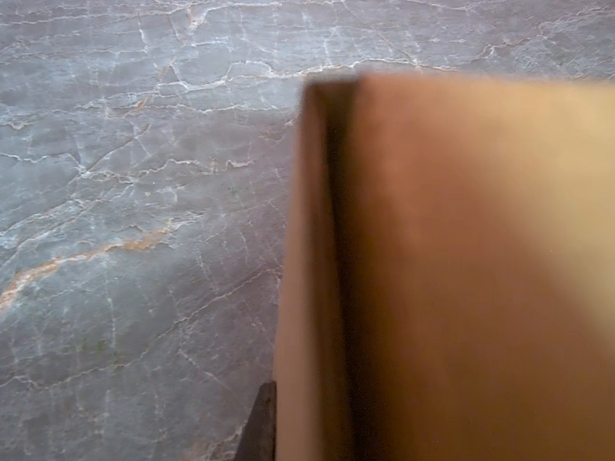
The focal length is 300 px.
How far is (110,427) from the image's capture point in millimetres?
124

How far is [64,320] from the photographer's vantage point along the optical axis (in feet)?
0.446

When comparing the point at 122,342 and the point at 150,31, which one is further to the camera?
the point at 150,31

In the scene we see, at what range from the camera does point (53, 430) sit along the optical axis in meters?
0.121

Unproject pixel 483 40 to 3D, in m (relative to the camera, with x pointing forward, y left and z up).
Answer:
(0.254, -0.140, 0.144)

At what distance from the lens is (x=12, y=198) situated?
0.153 metres

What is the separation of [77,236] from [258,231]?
0.308 ft

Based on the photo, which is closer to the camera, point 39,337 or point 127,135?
point 39,337

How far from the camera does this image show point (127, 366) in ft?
0.437

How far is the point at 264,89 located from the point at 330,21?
87 mm

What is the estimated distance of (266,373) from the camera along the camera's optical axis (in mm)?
141

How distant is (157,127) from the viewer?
181 millimetres

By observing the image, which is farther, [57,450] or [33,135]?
[33,135]

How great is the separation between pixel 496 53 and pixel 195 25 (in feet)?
0.768

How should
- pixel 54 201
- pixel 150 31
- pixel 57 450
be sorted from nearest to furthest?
pixel 57 450 < pixel 54 201 < pixel 150 31

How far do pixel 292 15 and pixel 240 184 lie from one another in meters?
0.149

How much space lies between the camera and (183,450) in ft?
0.411

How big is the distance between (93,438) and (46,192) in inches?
4.69

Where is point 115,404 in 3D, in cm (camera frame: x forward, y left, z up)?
(12.7, 8.3, -7.0)

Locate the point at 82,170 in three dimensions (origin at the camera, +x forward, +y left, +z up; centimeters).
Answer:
(16.4, 12.8, 3.2)

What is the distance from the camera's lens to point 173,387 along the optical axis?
0.437 feet

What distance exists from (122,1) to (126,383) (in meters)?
0.250

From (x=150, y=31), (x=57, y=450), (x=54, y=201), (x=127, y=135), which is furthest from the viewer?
(x=150, y=31)
